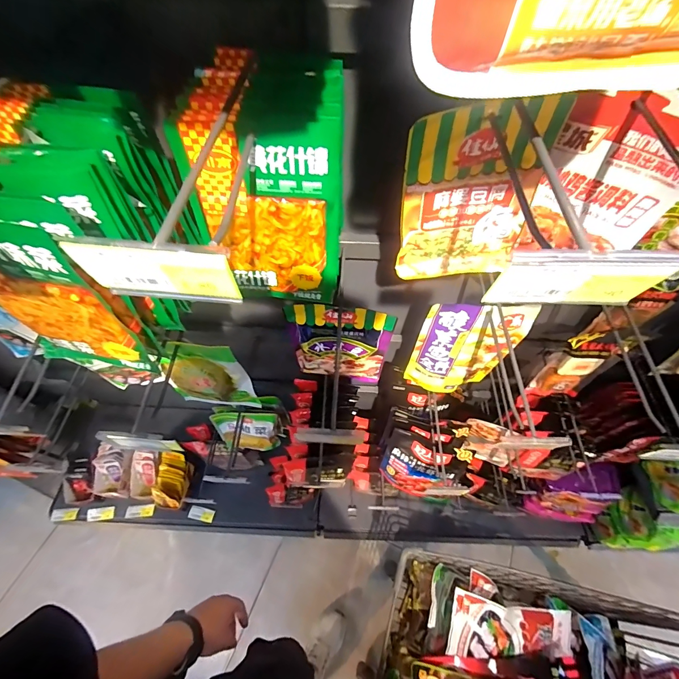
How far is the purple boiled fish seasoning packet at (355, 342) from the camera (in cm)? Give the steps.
Opposite edges: (283, 310), (394, 331)
Real size ≈ 21.1 cm
Size in pixels = √((394 - 283)² + (331 - 310)²) = 113 px
Focal length ≈ 350 px
Depth = focal length × real size / size in pixels = 350 × 21.1 / 113 = 65.4 cm
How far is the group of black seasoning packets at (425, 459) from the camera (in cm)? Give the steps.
Opposite edges: (382, 456), (471, 484)
Real size ≈ 22.7 cm
Size in pixels = √((471 - 382)² + (484 - 456)²) = 93 px
Depth = focal length × real size / size in pixels = 350 × 22.7 / 93 = 85.4 cm
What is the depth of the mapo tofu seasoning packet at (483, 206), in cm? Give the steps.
Opposite edges: (489, 100), (489, 273)
Real size ≈ 19.0 cm
Size in pixels = 273 - 100 = 173 px
Depth = focal length × real size / size in pixels = 350 × 19.0 / 173 = 38.4 cm
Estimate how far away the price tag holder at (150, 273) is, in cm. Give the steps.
Opposite edges: (58, 242), (242, 299)
Real size ≈ 10.6 cm
Size in pixels = √((242 - 58)² + (299 - 242)²) = 193 px
Depth = focal length × real size / size in pixels = 350 × 10.6 / 193 = 19.2 cm
